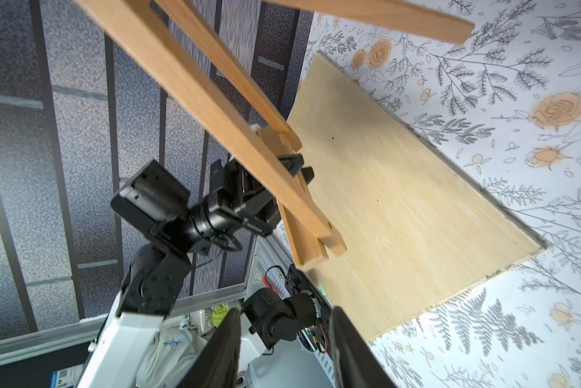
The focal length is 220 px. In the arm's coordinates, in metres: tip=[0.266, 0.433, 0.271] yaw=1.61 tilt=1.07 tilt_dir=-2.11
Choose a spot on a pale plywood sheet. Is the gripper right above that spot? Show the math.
Pale plywood sheet: at (429, 239)
Spot straight below the gripper: (483, 252)
Offset right in the picture ≈ -0.053 m
Offset up in the picture ≈ 0.006 m
Picture right, in the arm's axes = (cos(yaw), sin(yaw)) = (cos(1.61), sin(1.61)) = (-0.039, 0.999)
Picture up, in the arm's axes = (-sin(yaw), cos(yaw)) = (-0.999, -0.039)
Move = offset right × picture right + offset up × picture up = -0.053 × (-0.039, 0.999) + 0.006 × (-0.999, -0.039) = (-0.004, -0.053) m
Goal = tip + move = (0.266, 0.433) + (-0.004, -0.053) = (0.262, 0.380) m
Length of the move = √((-0.004)² + (-0.053)²) = 0.053 m
Lined up (within 0.02 m)? 0.053 ≥ 0.02, so no
